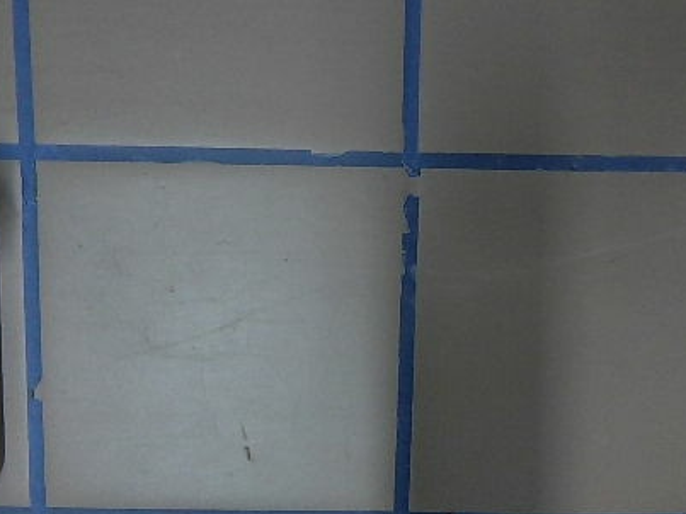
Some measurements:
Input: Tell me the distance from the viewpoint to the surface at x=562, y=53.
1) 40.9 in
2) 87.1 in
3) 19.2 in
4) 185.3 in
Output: 3
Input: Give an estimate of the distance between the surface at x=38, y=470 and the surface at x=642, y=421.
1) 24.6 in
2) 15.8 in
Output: 2
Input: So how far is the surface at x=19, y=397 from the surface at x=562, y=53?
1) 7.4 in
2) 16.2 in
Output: 2
